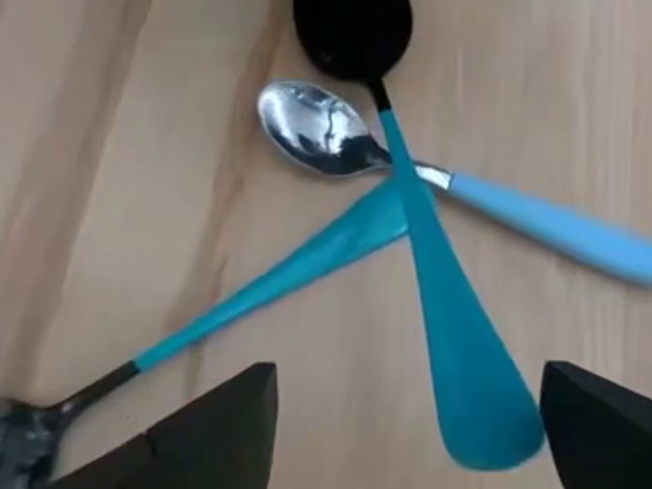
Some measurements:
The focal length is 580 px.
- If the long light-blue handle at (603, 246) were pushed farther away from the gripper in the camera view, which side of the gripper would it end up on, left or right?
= right
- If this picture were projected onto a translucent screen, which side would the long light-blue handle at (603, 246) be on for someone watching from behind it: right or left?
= left
